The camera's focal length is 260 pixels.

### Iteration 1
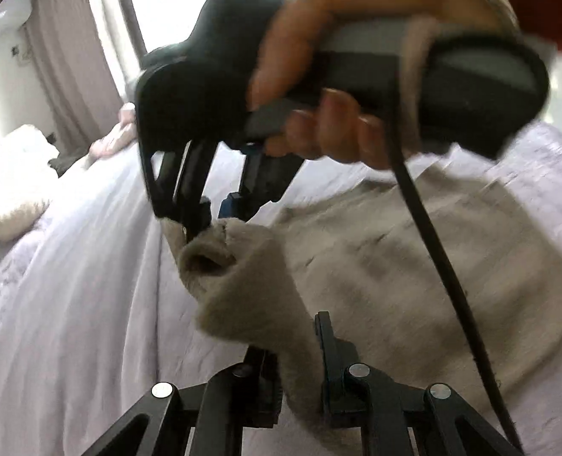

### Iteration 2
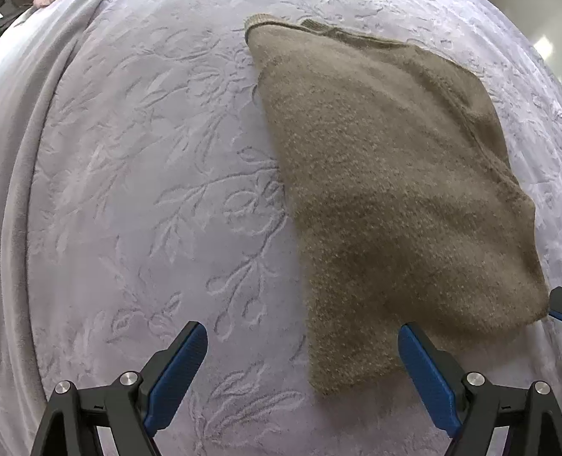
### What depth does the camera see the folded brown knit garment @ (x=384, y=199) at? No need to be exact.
approximately 128 mm

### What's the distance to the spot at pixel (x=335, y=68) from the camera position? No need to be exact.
approximately 166 mm

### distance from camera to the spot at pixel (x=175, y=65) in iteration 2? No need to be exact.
approximately 221 mm

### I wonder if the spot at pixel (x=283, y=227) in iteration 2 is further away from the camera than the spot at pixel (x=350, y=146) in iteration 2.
yes

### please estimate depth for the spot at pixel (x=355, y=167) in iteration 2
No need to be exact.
approximately 135 mm

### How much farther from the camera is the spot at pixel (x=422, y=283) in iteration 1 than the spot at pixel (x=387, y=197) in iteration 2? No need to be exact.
53 mm

